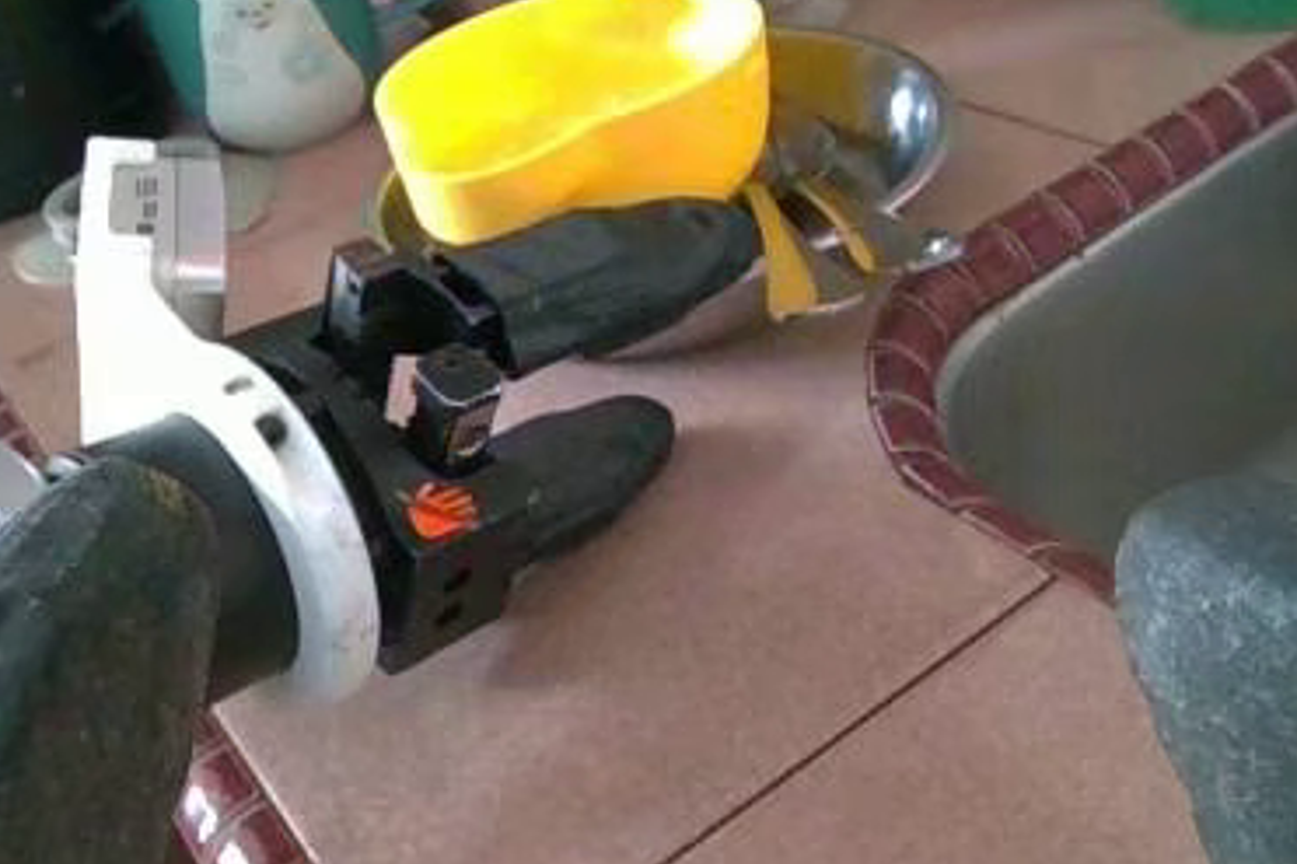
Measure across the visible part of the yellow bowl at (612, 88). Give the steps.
Physical span ≈ 10.0 cm
Edges: (385, 129), (767, 61)
Apparent span = sqrt((767 - 385)^2 + (129 - 61)^2) = 388 px
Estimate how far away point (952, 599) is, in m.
0.262
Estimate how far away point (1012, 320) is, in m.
0.357
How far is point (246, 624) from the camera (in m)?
0.216
